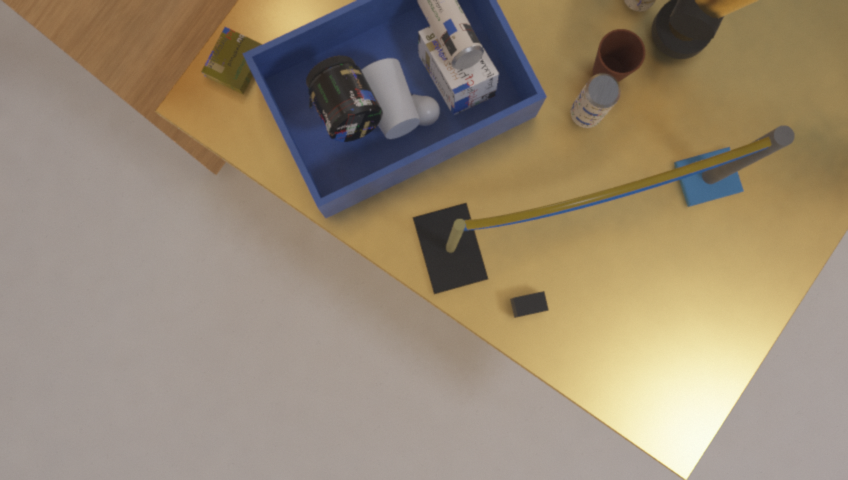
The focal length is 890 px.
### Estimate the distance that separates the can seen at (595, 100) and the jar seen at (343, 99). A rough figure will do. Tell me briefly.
Roughly 0.4 m.

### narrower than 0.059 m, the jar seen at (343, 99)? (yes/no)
No

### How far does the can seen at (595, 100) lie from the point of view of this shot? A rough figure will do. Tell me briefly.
Around 1.3 m.

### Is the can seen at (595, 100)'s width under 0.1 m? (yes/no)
Yes

